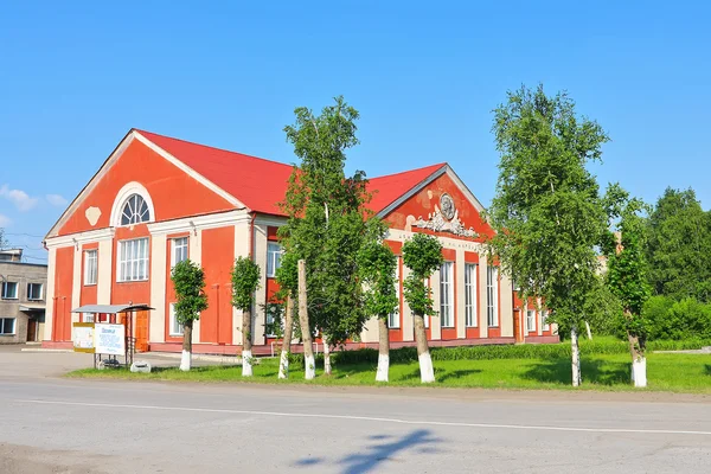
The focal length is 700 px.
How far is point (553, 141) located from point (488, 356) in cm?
1688

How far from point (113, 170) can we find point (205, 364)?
14.7 meters

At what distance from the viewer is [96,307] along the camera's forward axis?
92.2 feet

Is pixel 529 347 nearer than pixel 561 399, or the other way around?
pixel 561 399

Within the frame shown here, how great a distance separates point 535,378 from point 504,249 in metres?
5.11

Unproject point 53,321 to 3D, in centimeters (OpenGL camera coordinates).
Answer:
(-1781, -500, -4109)

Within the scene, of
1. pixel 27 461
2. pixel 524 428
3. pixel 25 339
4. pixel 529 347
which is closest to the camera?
pixel 27 461

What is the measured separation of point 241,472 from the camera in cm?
795

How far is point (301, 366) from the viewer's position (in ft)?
91.9

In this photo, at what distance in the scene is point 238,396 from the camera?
688 inches

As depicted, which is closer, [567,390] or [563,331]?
[567,390]

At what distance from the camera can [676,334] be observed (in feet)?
169

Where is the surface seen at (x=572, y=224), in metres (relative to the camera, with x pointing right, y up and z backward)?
(6.32, 0.36, -20.22)

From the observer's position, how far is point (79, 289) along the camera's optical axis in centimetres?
3969

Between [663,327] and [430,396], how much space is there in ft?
133

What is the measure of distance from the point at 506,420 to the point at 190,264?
18171 mm

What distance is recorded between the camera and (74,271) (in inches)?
1588

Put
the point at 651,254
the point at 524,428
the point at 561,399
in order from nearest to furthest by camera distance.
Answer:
the point at 524,428
the point at 561,399
the point at 651,254

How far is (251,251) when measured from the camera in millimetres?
31469

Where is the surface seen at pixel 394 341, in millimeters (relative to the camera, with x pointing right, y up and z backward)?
(2022, -5506, -36531)

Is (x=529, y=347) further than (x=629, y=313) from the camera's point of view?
Yes

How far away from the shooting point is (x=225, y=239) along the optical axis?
32.6 m

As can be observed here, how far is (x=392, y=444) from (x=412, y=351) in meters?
23.5
